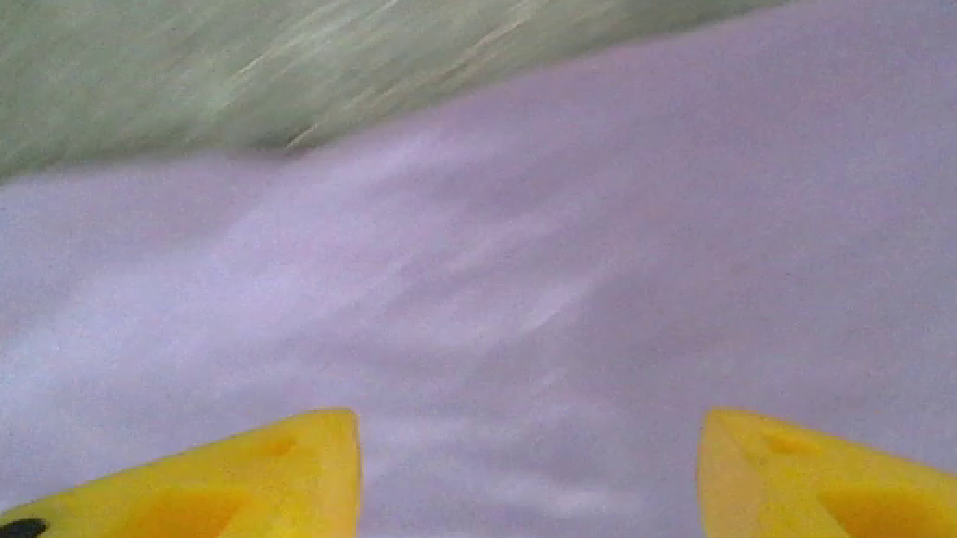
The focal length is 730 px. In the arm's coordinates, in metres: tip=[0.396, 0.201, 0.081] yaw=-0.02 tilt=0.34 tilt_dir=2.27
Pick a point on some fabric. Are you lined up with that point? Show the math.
Fabric: at (826, 212)
Spot straight below the gripper: (595, 282)
Error right in the picture ≈ 0.045 m
Error up in the picture ≈ 0.017 m
Picture right, in the arm's axes = (cos(yaw), sin(yaw)) = (cos(-0.02), sin(-0.02)) = (1.000, -0.020)
Picture up, in the arm's axes = (-sin(yaw), cos(yaw)) = (0.020, 1.000)
Move = error right × picture right + error up × picture up = 0.045 × (1.000, -0.020) + 0.017 × (0.020, 1.000) = (0.045, 0.016) m
New position = tip + move = (0.396, 0.201) + (0.045, 0.016) = (0.441, 0.217) m
Distance to move = √(0.045² + 0.016²) = 0.048 m
Lined up (within 0.02 m)? 0.048 ≥ 0.02, so no
